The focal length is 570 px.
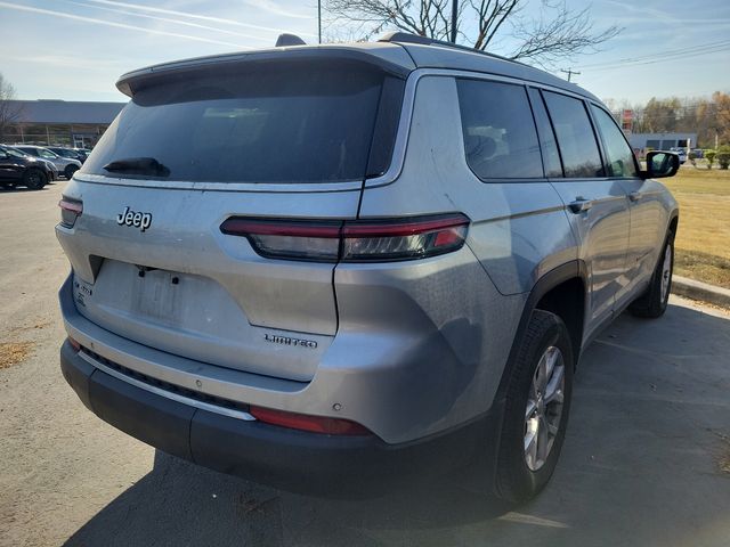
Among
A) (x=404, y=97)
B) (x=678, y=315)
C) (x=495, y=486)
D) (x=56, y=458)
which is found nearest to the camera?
(x=404, y=97)

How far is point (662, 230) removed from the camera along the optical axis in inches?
198

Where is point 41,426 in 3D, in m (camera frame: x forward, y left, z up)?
(3.31, 1.86, -0.88)

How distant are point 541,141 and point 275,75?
143 centimetres

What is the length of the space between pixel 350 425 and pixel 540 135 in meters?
1.84

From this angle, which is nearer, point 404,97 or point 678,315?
point 404,97

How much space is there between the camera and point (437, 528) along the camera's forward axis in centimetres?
251

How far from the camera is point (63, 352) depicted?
8.75 feet

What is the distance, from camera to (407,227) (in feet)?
5.87

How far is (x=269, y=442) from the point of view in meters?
1.85

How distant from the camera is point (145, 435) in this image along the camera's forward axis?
2.18 meters

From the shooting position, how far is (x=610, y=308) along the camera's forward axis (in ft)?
12.6

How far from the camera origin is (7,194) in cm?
2022

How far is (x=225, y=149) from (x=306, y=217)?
546mm

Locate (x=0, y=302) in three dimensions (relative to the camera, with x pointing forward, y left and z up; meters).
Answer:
(5.79, 3.68, -0.29)

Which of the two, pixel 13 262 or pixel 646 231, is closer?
pixel 646 231

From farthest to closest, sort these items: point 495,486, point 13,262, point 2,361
point 13,262
point 2,361
point 495,486

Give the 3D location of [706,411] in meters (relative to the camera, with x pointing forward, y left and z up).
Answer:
(3.60, -2.15, -0.87)

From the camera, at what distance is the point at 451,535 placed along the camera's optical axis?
2463 mm

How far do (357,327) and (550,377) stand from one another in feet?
4.52

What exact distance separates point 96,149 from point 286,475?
1798 mm

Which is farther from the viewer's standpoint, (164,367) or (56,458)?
(56,458)

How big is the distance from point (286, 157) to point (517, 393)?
1291 mm
